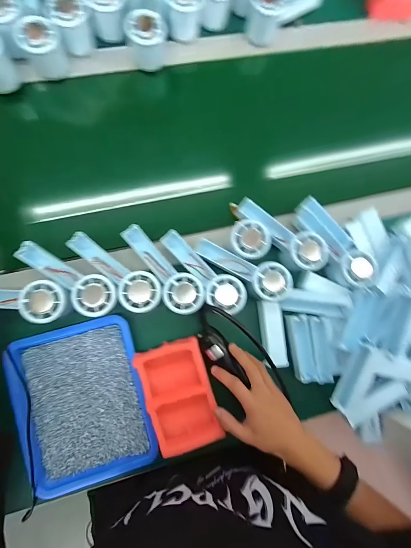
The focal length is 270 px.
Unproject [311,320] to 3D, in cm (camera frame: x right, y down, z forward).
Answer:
(16.4, 7.3, 42.6)

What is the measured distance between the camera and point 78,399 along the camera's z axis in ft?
1.31

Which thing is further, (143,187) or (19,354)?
(143,187)

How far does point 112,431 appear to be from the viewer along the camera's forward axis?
39.8cm

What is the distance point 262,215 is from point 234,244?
0.237 feet

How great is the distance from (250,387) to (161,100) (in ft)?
2.63

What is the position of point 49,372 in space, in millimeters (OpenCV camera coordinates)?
(-230, 145, 401)

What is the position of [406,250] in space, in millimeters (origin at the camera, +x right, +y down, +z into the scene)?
(321, -38, 436)

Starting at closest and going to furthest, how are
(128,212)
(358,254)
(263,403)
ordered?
(263,403)
(358,254)
(128,212)

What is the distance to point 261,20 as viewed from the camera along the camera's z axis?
46.3cm

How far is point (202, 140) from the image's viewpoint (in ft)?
2.81

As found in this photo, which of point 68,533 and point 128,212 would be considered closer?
point 68,533

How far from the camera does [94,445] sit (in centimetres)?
39.2

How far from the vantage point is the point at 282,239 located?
42.9cm

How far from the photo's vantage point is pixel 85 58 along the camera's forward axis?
0.47 m

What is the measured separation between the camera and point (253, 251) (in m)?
0.41

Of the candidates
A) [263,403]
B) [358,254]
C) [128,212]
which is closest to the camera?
[263,403]

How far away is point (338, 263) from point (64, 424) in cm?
47.0

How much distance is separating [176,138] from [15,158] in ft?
1.44

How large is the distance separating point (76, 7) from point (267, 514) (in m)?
0.72

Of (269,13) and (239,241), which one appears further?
(269,13)

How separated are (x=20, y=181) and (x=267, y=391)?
699mm

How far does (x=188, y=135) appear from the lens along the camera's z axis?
2.784 ft
